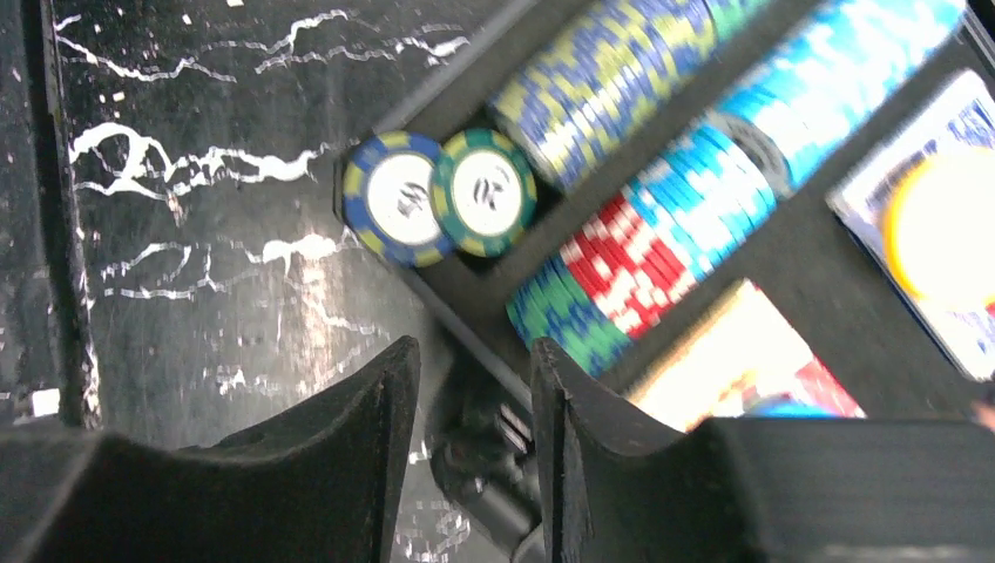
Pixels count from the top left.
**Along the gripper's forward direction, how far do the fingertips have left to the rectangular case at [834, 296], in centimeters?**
2.8 cm.

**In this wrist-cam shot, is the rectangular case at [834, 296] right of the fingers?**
Yes.

